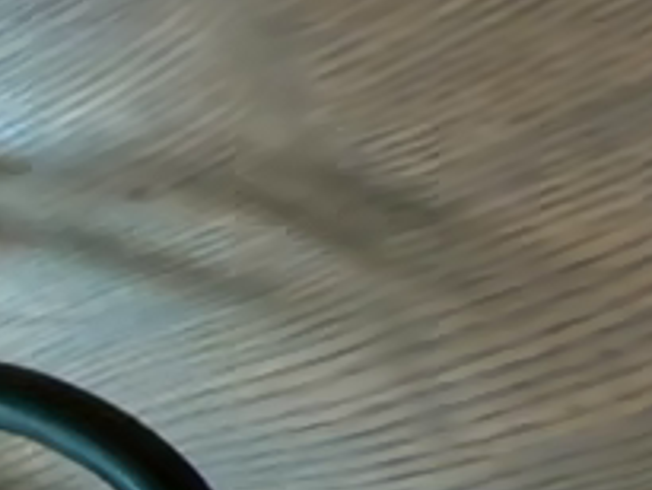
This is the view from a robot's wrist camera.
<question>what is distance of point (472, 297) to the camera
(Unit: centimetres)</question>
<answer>17.9 cm</answer>
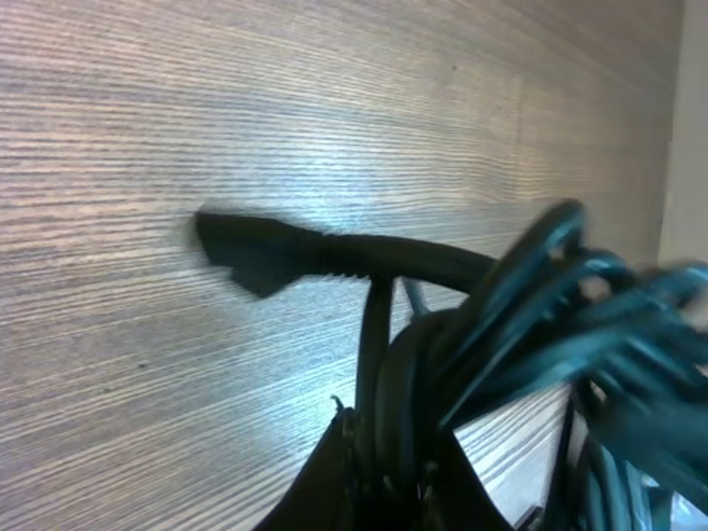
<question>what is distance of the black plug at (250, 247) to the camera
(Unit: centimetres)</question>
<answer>22.9 cm</answer>
